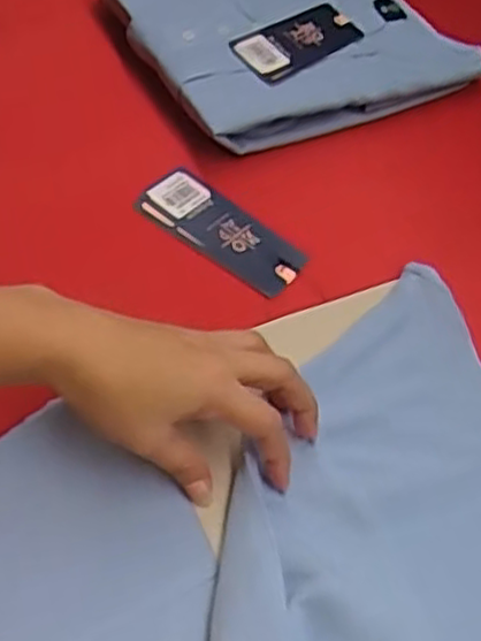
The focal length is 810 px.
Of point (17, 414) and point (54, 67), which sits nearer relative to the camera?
point (17, 414)

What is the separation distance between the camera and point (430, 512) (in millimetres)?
439

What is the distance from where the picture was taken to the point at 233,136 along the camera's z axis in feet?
1.873

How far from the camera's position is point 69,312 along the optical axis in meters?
0.384

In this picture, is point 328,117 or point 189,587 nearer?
point 189,587

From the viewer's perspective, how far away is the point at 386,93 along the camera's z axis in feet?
2.079

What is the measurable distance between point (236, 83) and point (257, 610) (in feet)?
1.222

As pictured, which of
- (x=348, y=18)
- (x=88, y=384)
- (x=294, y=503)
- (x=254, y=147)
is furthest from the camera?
(x=348, y=18)

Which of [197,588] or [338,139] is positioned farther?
[338,139]

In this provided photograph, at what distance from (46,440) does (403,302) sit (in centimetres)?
23.7

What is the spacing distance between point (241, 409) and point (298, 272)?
15.1 cm

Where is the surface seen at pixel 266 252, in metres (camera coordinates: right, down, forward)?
(0.017, -0.046, 0.545)

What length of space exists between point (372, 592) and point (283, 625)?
4.9 cm

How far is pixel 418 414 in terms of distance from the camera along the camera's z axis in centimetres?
47.7

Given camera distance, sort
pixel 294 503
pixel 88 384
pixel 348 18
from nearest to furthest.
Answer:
1. pixel 88 384
2. pixel 294 503
3. pixel 348 18

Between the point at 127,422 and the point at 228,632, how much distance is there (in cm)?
11.1

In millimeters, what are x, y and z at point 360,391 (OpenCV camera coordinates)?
(71, 42, 479)

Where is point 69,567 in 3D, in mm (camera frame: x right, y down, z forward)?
(-85, 123, 406)

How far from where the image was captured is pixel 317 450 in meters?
0.456

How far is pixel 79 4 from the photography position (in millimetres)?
700

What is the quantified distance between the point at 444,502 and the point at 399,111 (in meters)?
0.329

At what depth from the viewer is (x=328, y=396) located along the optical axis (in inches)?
18.62

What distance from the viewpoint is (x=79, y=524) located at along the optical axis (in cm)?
42.1
